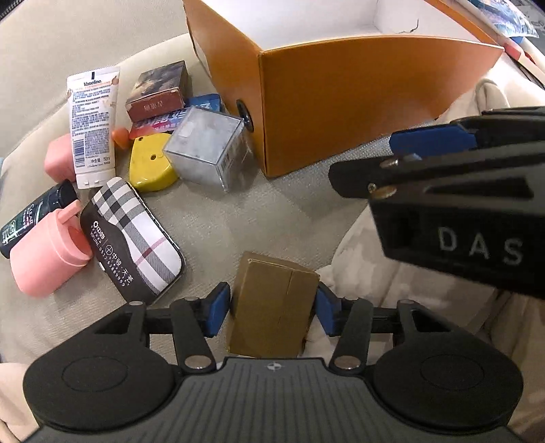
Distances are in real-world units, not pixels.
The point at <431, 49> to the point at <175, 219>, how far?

approximately 23.2 cm

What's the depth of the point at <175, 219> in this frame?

approximately 19.0 cm

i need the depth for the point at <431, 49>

approximately 11.1 cm

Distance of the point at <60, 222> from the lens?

approximately 14.2 cm

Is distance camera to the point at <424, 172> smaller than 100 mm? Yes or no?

yes

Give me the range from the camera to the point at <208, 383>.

approximately 5.2 cm

